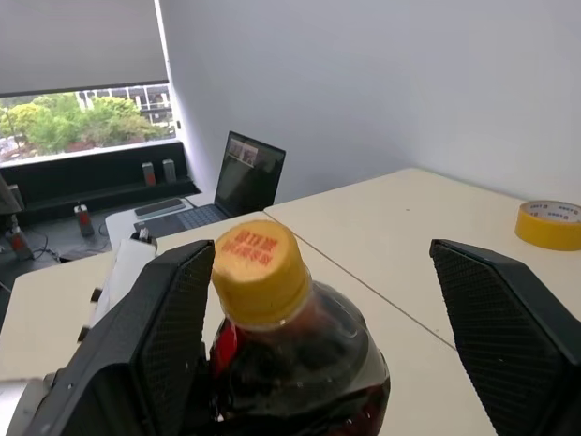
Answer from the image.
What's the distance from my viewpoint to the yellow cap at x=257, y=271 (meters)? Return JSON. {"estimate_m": 0.088}
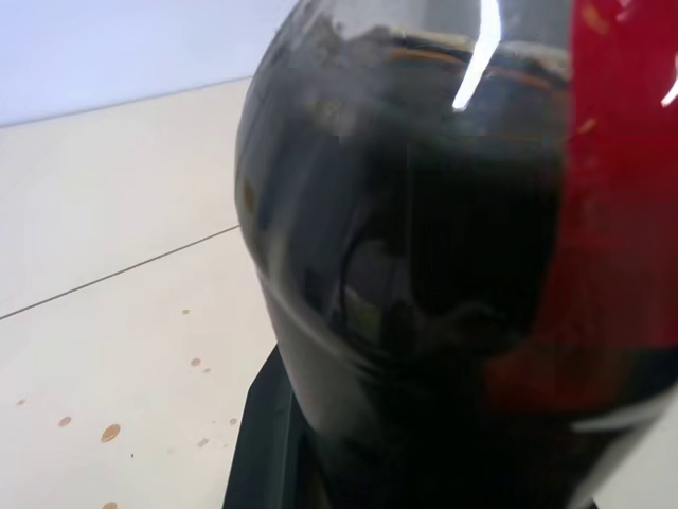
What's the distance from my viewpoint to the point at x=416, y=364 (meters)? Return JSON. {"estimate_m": 0.107}
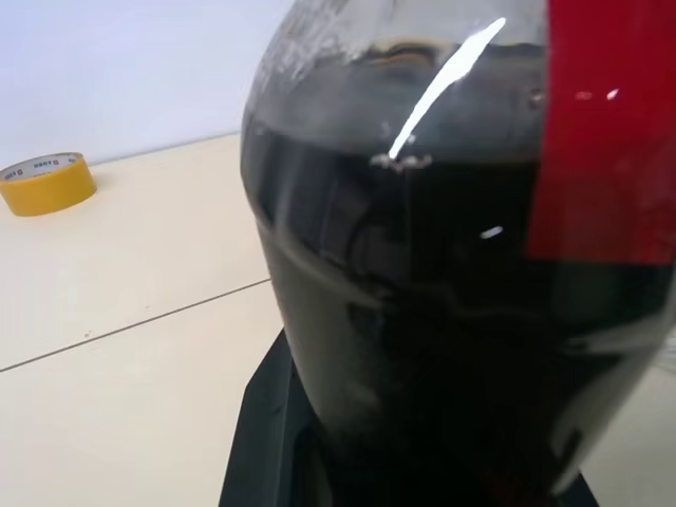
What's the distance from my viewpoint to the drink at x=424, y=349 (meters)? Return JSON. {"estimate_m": 0.088}
